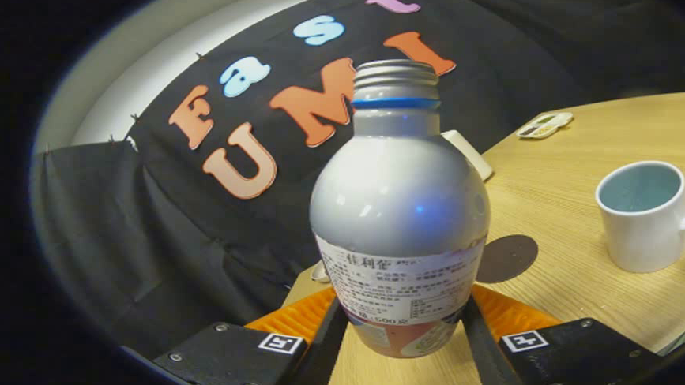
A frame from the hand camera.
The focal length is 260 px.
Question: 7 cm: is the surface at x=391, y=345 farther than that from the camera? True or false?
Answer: true

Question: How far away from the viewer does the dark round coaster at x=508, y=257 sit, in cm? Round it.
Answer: roughly 22 cm

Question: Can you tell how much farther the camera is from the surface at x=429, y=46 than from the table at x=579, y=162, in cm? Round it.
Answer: roughly 39 cm

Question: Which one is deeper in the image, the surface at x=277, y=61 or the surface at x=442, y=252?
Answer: the surface at x=277, y=61

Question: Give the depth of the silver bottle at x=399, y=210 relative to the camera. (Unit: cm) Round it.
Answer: roughly 7 cm

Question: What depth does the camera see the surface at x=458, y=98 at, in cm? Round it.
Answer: roughly 65 cm

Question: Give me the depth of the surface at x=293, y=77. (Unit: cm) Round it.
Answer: roughly 69 cm

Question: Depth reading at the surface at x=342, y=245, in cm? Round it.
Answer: roughly 8 cm

